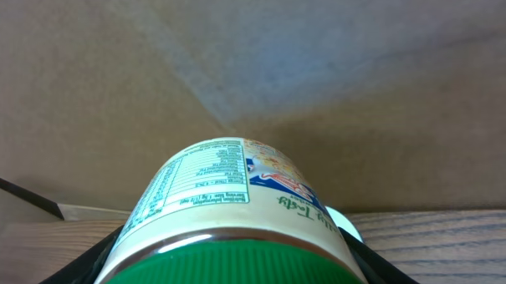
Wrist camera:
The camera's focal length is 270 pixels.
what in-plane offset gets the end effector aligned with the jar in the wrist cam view Left by 0.0 inches; up by 1.1 inches
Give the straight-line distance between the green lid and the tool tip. Around 1.7 inches
